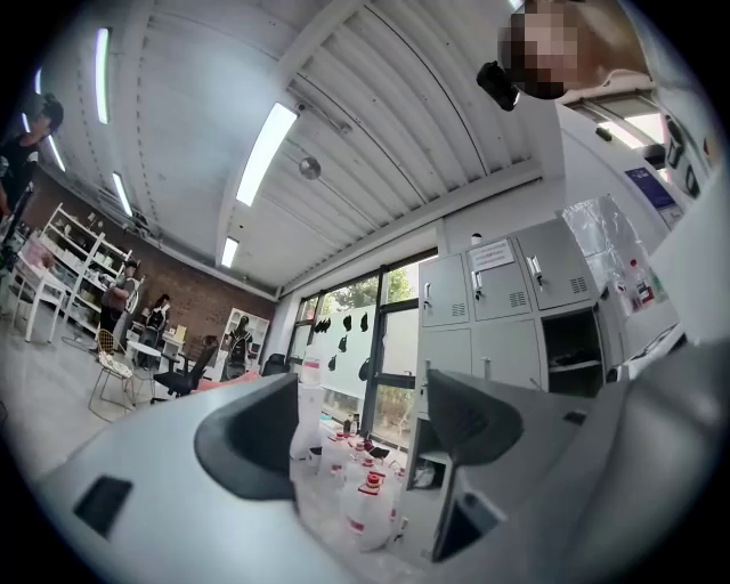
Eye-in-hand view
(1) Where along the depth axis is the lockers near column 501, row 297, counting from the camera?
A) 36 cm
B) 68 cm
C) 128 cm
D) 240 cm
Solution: B
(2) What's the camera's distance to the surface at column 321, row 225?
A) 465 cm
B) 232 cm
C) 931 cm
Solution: B
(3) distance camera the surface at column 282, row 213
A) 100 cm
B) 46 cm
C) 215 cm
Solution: C
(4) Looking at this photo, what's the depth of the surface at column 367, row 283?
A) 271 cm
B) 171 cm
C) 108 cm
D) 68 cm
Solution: A
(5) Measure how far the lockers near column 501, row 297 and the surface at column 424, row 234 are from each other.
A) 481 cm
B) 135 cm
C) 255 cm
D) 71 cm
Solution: B
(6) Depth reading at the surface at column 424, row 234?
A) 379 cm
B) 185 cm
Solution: B
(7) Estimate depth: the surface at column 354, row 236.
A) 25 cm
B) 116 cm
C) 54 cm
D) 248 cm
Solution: D
